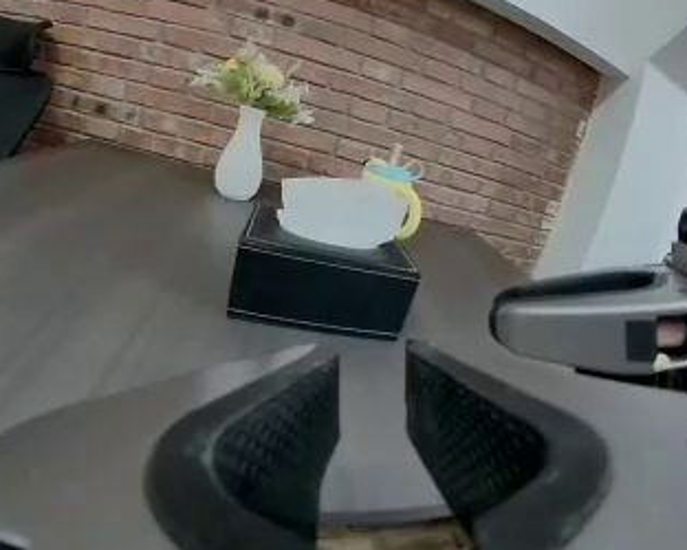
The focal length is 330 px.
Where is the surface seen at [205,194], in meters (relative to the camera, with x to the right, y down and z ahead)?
(-0.303, -0.165, 0.687)

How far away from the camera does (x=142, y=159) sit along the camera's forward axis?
763 millimetres

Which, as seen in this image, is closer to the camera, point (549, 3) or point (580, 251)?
point (549, 3)

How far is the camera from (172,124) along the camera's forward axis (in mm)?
799

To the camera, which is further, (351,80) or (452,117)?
(452,117)

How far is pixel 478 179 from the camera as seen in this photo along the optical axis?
984mm

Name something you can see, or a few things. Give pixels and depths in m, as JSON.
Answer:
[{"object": "box", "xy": [318, 278], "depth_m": 0.368}]

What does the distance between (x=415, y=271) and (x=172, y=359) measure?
26.8 centimetres

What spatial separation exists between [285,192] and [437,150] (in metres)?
0.691

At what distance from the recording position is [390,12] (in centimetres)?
71.2

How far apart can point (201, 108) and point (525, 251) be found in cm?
118.9

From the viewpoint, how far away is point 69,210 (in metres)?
0.446

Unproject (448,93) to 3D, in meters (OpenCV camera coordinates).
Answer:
(0.308, -0.525, 0.841)

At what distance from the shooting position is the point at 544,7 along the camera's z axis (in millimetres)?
618

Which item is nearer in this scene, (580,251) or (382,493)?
(382,493)

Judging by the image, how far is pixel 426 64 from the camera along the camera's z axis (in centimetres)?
79.4

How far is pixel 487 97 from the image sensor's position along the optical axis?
0.859 meters

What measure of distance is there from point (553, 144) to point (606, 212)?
0.299 m
